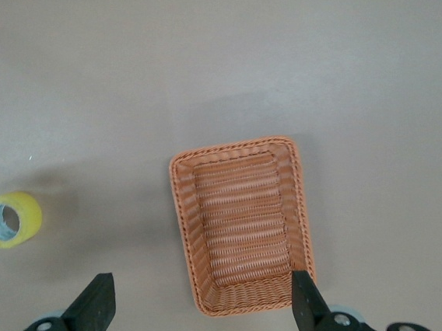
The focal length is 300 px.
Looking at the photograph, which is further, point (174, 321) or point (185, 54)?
point (174, 321)

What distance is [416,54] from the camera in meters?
0.573

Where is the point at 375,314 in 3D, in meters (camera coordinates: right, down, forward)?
(0.338, 0.328, 0.647)

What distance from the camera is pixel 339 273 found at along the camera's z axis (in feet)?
2.094

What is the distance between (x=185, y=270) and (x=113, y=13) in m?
0.551

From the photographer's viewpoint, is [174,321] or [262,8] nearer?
[262,8]

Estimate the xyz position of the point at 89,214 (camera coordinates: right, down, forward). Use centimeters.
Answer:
(-28.4, 10.5, 64.9)

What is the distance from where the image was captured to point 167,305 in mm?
667

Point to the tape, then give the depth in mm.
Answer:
(8, 220), 651 mm

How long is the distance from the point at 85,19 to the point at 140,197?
0.375 meters

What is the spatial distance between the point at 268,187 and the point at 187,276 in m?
0.264

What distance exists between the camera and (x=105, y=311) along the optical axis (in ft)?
0.452

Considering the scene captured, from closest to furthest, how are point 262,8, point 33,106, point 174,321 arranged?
point 262,8
point 33,106
point 174,321

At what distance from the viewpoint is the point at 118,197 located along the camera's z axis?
2.101 feet

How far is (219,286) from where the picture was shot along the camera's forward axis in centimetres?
65.1

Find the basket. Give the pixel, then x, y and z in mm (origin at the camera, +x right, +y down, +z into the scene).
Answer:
(241, 221), at (42, 118, 629)

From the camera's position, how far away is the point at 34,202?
0.640 meters

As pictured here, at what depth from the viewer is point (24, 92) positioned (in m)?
0.621

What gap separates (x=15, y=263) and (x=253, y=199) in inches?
21.84
